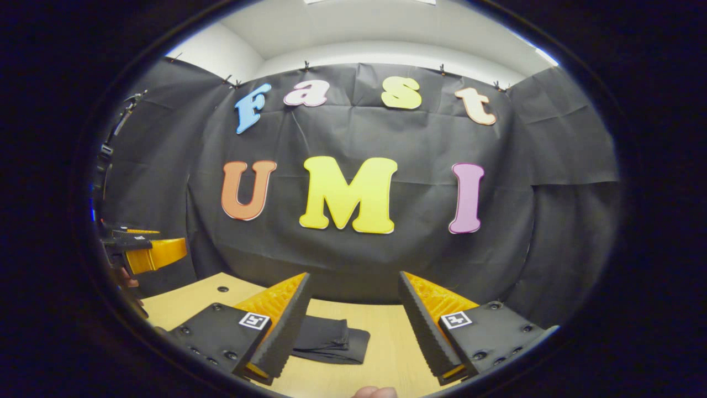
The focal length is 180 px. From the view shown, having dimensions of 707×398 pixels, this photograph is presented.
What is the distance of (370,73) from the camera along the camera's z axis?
703 mm

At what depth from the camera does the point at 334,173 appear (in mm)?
653

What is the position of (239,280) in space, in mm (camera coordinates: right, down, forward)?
(-566, 430, 664)

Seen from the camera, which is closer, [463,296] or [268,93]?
[463,296]

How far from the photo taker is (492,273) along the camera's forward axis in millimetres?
581

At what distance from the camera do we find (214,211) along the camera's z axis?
0.613 m

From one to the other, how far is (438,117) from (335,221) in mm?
694

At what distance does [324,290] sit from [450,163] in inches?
30.79

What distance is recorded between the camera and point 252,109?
67.5 centimetres

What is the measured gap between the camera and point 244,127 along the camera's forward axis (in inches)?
26.31

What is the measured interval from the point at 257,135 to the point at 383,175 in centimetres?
59.7

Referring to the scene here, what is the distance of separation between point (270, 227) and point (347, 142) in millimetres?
489

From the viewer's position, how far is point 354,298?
2.095 feet

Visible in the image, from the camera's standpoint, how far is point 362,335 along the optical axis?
41.1 centimetres

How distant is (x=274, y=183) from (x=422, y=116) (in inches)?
28.21

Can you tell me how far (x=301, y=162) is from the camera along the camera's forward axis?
0.665m

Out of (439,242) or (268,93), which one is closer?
(439,242)

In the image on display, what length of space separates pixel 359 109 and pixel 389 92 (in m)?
0.208

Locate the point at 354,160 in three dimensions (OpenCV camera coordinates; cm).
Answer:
(0.2, -18.8, 65.2)

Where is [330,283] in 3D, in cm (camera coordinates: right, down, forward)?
(-9.7, 36.2, 63.9)
